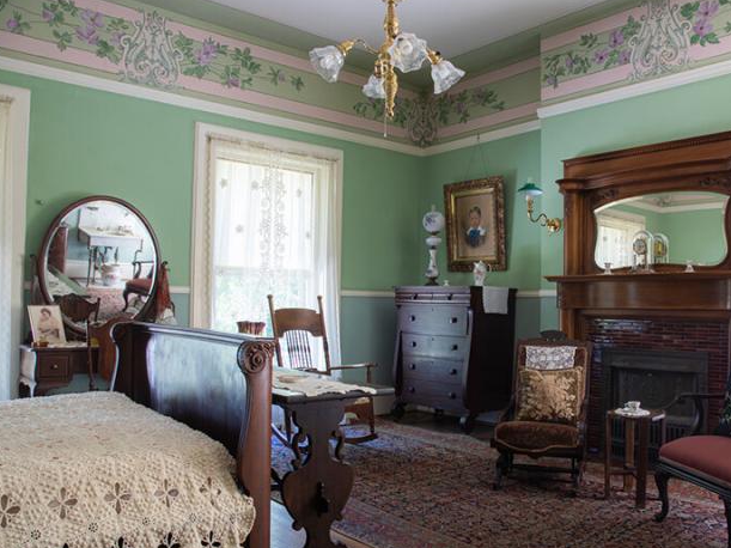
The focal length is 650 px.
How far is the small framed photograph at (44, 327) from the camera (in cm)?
462.5
